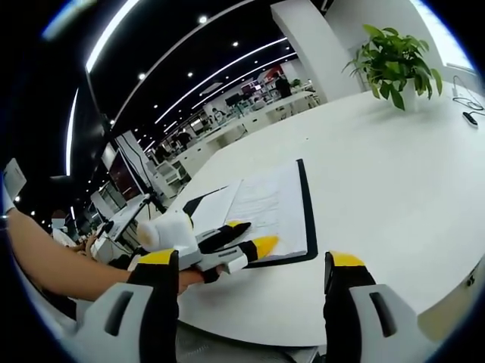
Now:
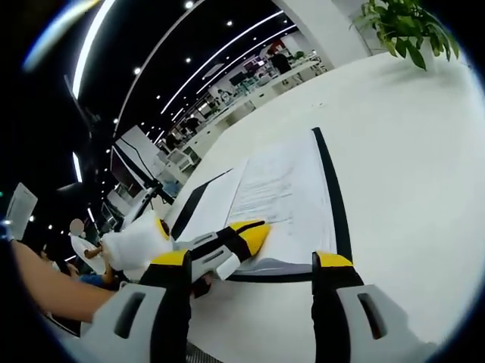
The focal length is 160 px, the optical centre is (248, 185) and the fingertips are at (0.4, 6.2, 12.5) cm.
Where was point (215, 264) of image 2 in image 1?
[229, 258]
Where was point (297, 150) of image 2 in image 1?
[283, 176]
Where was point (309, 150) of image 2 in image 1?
[292, 177]
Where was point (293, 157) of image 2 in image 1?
[279, 182]
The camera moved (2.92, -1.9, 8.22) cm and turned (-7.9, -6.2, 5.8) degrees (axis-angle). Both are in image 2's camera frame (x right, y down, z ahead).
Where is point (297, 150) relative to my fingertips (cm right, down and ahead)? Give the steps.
In image 1: (283, 176)
Lens distortion: small
Without the rotation = (283, 176) rotated by (7.9, 6.2, -5.8) degrees = (300, 148)
Disparity in x = 300 − 297 = 3 px, too small to triangulate
Depth ≈ 30.8 cm
Right of the camera ≈ 9.9 cm
Down from the camera ≈ -7.2 cm
From the fingertips = (right, down, depth) − fingertips = (9.9, -7.2, 30.8) − (0.4, 6.2, 12.5) = (9.5, -13.4, 18.3) cm
If I closed now, would that point be between the fingertips? no
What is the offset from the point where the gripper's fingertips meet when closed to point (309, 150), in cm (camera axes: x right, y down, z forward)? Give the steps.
In image 1: (292, 177)
Lens distortion: small
Without the rotation = (292, 177) rotated by (7.9, 6.2, -5.8) degrees = (310, 148)
Disparity in y = 148 − 150 = -2 px, too small to triangulate
Depth ≈ 28.3 cm
Right of the camera ≈ 11.5 cm
Down from the camera ≈ -6.8 cm
From the fingertips = (right, down, depth) − fingertips = (11.5, -6.8, 28.3) − (0.4, 6.2, 12.5) = (11.1, -13.0, 15.8) cm
If I closed now, would that point be between the fingertips? no
